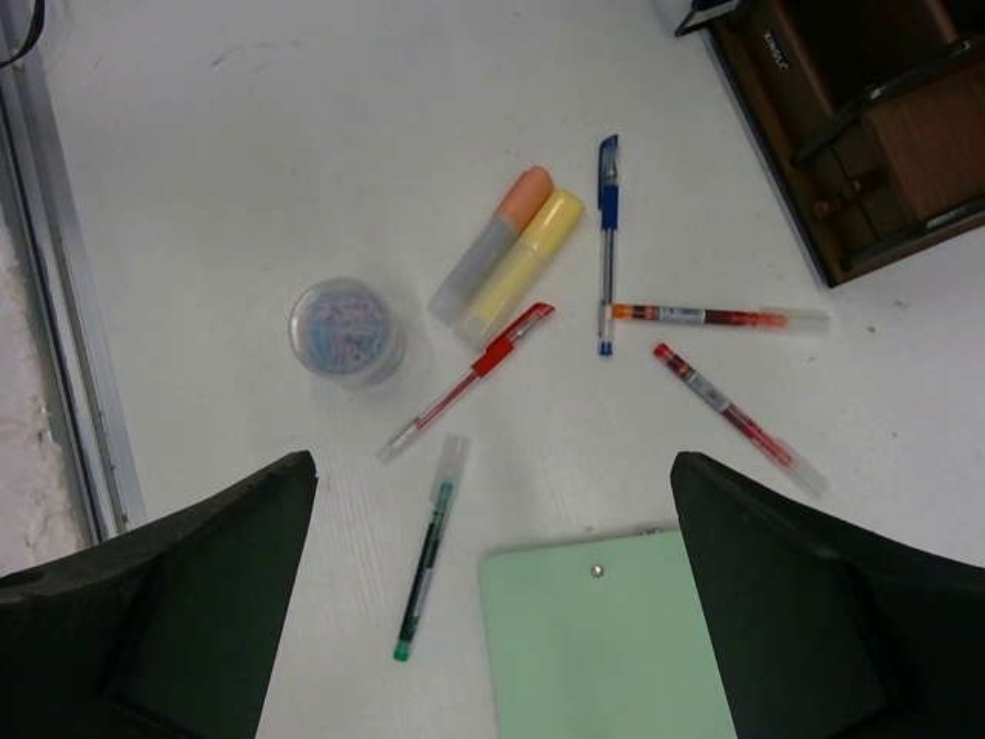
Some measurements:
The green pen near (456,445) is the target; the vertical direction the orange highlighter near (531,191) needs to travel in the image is down.
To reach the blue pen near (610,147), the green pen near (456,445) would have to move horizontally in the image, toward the right.
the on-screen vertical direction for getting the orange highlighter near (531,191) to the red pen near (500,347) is down
